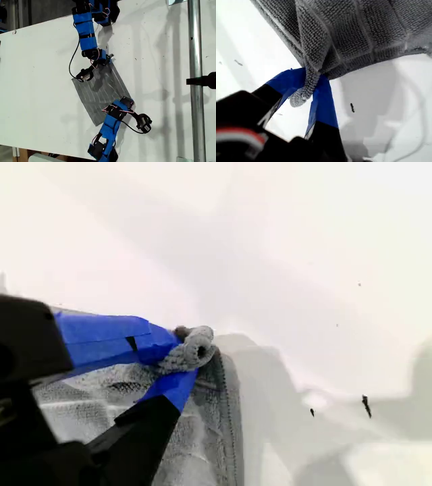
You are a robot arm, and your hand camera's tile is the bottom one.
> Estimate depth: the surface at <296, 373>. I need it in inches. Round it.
Somewhere near 5 in.
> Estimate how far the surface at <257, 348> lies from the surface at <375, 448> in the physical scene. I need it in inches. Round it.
2 in or so.
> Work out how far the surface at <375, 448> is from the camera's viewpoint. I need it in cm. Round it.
It's roughly 11 cm from the lens.
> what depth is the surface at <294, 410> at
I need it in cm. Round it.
The camera is 13 cm from the surface at <294, 410>.
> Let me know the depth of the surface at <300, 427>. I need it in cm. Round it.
Depth: 13 cm.
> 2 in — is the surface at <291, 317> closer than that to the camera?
no
